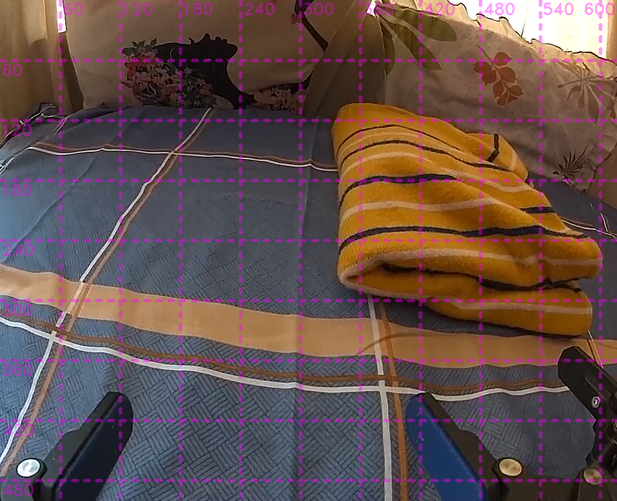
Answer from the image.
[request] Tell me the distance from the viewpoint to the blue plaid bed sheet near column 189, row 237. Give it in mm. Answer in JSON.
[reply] {"estimate_mm": 224}
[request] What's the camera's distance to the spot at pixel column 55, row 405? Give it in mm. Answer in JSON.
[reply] {"estimate_mm": 116}
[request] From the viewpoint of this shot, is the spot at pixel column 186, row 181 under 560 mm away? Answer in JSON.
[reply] {"estimate": true}
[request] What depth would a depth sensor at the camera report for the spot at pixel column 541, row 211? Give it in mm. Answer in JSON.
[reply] {"estimate_mm": 212}
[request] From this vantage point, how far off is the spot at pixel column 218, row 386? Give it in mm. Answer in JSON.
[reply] {"estimate_mm": 141}
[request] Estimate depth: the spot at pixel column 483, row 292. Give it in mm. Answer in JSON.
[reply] {"estimate_mm": 192}
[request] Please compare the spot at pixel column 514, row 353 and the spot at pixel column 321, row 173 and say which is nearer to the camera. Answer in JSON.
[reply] {"estimate": "spot at pixel column 514, row 353"}
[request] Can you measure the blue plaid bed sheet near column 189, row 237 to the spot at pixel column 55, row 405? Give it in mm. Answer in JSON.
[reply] {"estimate_mm": 142}
